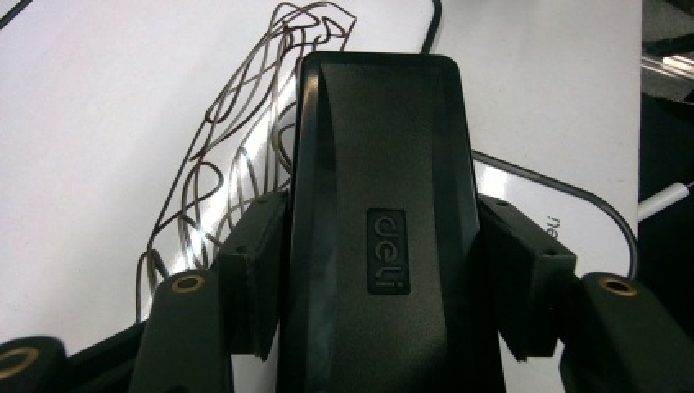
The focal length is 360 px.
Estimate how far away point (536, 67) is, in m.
0.154
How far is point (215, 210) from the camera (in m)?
0.115
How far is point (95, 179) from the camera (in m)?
0.117
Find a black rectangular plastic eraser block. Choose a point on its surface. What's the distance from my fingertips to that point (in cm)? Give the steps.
Where the fingertips would meet: at (379, 216), depth ~ 11.2 cm
Black rectangular plastic eraser block: at (388, 328), depth ~ 6.9 cm
Ahead = object depth - fingertip depth = 6.9 - 11.2 = -4.3 cm
Right of the fingertips ~ -0.2 cm
Down from the fingertips ~ 1.9 cm
Distance = sqrt(ahead**2 + right**2 + down**2) = sqrt((-4.3)**2 + (-0.2)**2 + 1.9**2) = 4.7 cm
